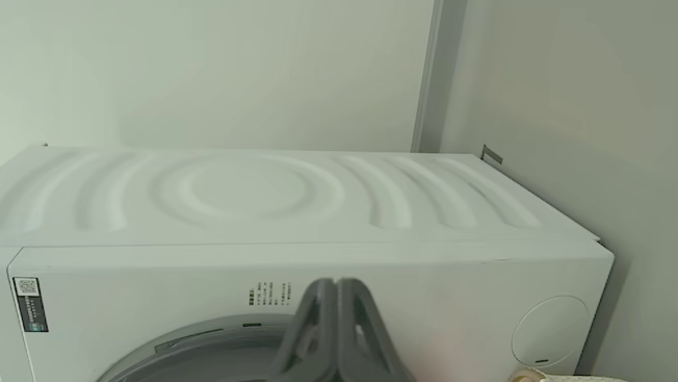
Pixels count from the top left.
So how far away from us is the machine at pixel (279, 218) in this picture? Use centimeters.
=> around 63 cm
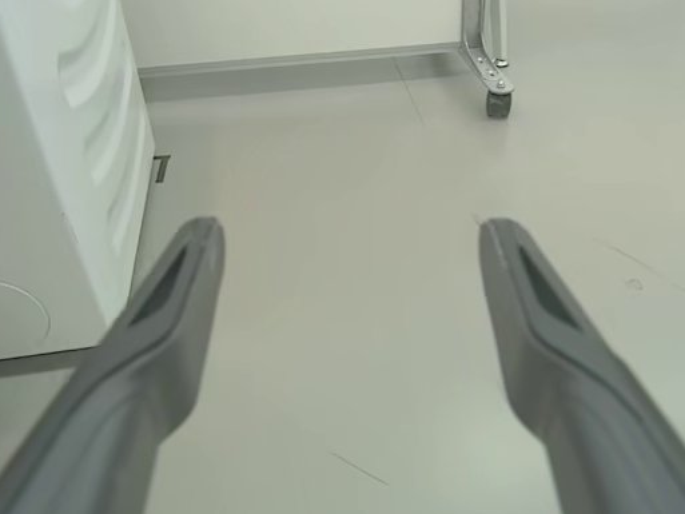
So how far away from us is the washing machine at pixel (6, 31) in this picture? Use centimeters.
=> around 49 cm
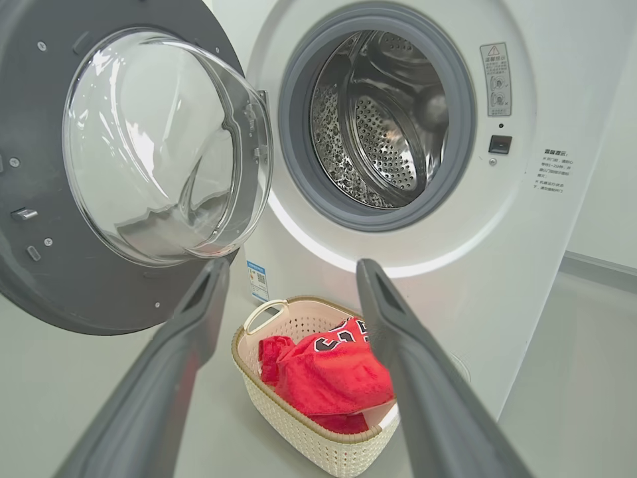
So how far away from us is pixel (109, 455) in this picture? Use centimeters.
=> around 5 cm
